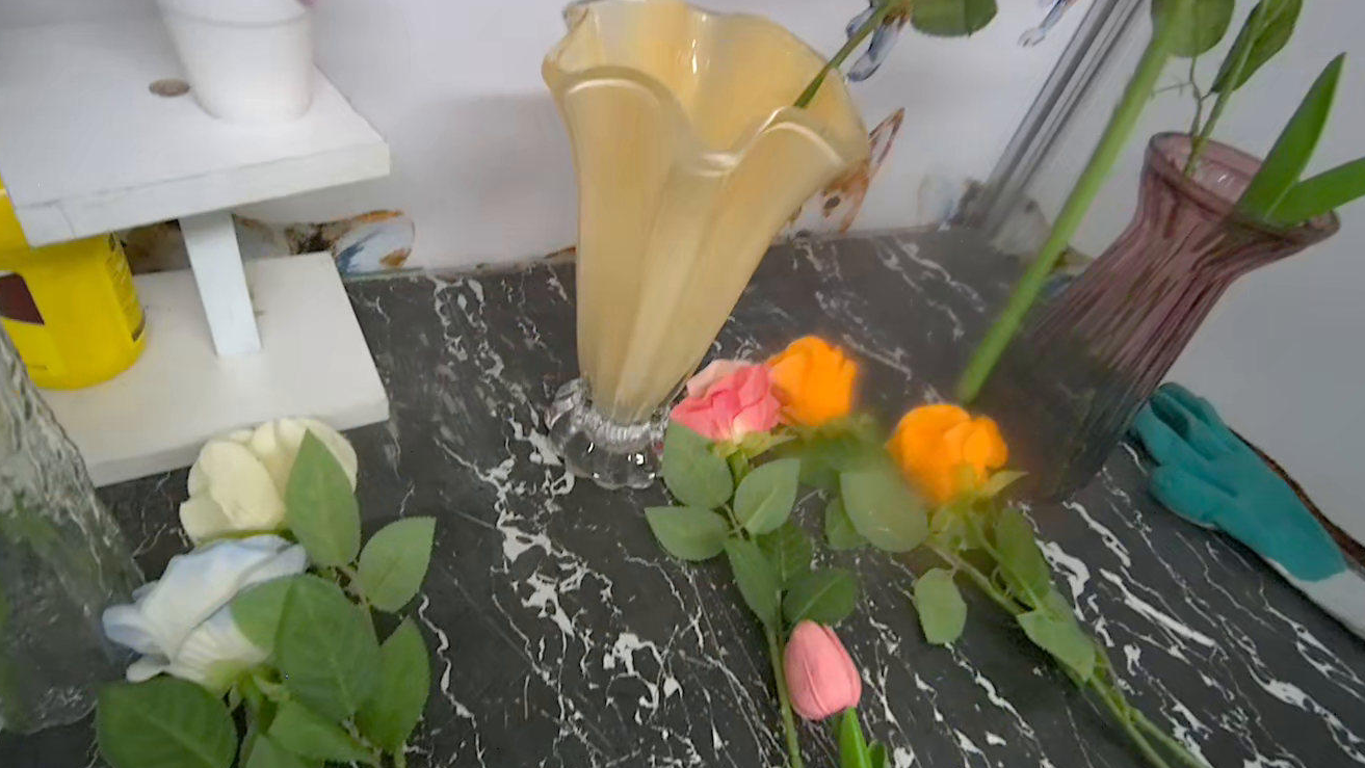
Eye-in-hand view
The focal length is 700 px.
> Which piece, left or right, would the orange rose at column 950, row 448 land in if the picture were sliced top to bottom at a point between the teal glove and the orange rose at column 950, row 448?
left
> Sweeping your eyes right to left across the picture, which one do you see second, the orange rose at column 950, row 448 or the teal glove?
the orange rose
